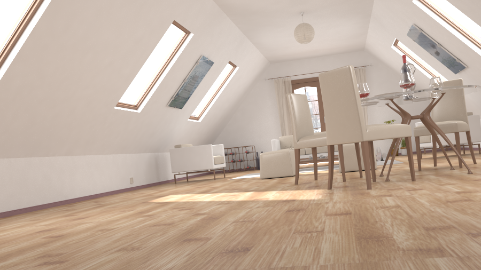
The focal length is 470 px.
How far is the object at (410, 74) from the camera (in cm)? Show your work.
Edges: (412, 63), (409, 91)
True size ≈ 26.6 cm
Size in pixels = √((412 - 409)² + (91 - 63)²) = 28 px
Depth = focal length · true size / size in pixels = 470 · 26.6 / 28 = 446.5 cm
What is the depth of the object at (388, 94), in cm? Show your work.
Edges: (374, 95), (400, 94)
True size ≈ 23.8 cm
Size in pixels = √((400 - 374)² + (95 - 94)²) = 26 px
Depth = focal length · true size / size in pixels = 470 · 23.8 / 26 = 430.2 cm
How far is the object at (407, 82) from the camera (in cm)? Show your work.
Edges: (407, 72), (407, 91)
True size ≈ 17.2 cm
Size in pixels = 91 - 72 = 19 px
Depth = focal length · true size / size in pixels = 470 · 17.2 / 19 = 425.5 cm
